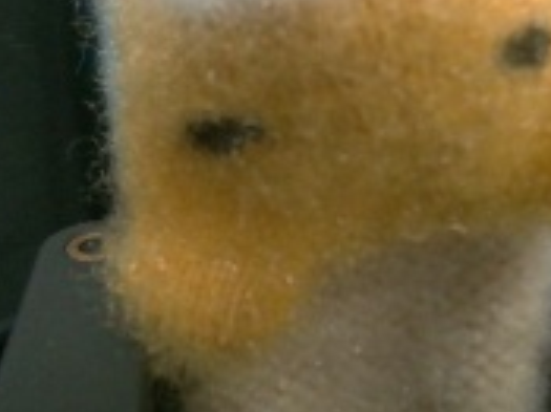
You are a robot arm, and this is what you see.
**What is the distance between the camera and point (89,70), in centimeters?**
about 13.8 cm

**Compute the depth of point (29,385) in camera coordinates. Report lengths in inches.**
about 2.5 in

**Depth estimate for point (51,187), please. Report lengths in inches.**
about 5.1 in

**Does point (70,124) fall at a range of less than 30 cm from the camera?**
yep

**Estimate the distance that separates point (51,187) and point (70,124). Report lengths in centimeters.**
about 1.4 cm

